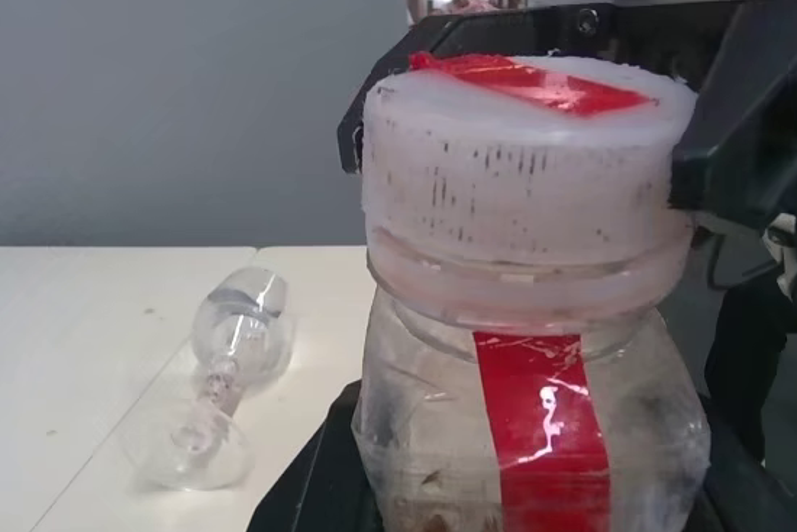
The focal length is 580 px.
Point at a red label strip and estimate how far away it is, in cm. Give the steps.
Location: (552, 455)
Opposite edges: (504, 508), (609, 496)
Apparent size = √((609 - 504)² + (508 - 496)²) = 106 px
Actual size ≈ 1.1 cm
Distance = focal length · actual size / apparent size = 580 · 1.1 / 106 = 6.0 cm
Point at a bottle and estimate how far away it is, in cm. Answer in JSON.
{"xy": [532, 431], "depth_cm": 5.9}
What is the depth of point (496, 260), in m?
0.06
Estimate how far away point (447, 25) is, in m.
0.11
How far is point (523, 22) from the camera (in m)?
0.12
